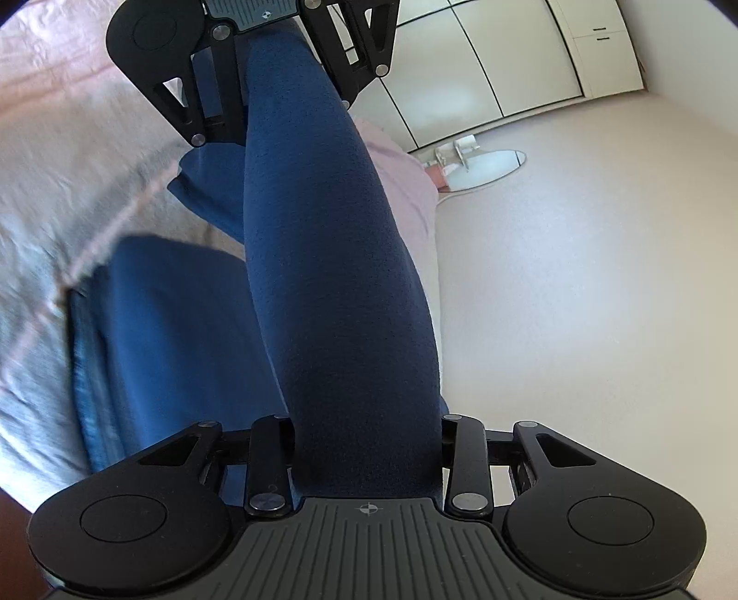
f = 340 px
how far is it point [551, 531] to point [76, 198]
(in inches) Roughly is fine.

roughly 23 inches

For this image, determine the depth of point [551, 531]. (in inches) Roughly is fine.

2 inches, roughly.

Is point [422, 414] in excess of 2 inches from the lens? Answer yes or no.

Yes

